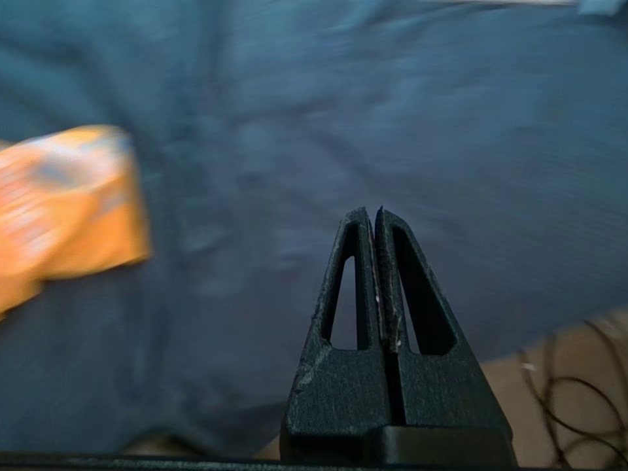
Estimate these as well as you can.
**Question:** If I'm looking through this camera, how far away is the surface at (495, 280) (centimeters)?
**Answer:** 38.5 centimeters

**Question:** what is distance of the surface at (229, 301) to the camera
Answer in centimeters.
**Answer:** 36.4 centimeters

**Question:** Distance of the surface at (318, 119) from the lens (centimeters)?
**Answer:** 46.4 centimeters

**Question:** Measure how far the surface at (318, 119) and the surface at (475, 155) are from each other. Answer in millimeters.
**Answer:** 172 millimeters

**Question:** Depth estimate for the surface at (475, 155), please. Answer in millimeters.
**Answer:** 435 millimeters

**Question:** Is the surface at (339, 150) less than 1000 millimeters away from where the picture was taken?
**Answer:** Yes

